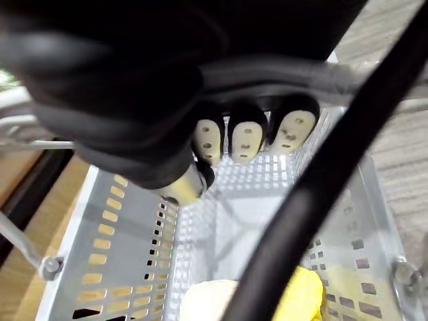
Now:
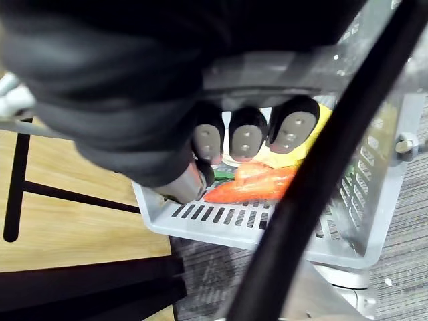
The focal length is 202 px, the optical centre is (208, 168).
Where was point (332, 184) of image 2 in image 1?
on the gripper
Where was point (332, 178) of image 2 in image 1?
on the gripper
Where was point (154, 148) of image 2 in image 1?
on the gripper
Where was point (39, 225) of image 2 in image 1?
out of view
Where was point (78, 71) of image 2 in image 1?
on the gripper
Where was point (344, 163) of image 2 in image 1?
on the gripper
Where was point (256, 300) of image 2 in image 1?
on the gripper
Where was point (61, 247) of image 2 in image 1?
out of view
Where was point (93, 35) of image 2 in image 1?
on the gripper
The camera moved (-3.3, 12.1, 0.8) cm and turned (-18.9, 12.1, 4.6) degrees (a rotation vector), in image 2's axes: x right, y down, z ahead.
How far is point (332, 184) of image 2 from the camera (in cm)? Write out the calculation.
Match in image 1: it moves with the camera, so can't triangulate
Depth ≈ 5.2 cm
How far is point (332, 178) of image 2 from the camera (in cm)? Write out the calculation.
Match in image 1: it moves with the camera, so can't triangulate
Depth ≈ 5.2 cm
